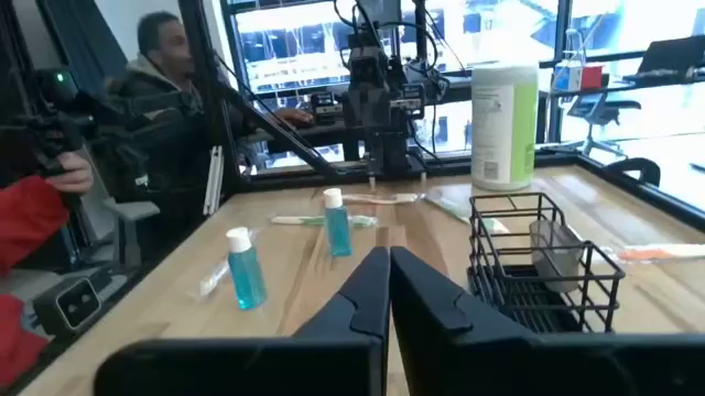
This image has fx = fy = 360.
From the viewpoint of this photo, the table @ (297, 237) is 0.554 m away.
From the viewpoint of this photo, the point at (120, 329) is 0.385 m away.
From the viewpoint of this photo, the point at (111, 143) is 0.774 m away.
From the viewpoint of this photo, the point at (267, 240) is 0.552 m away.
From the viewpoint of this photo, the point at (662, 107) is 3.296 m away.
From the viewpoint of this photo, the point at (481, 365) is 0.046 m away.
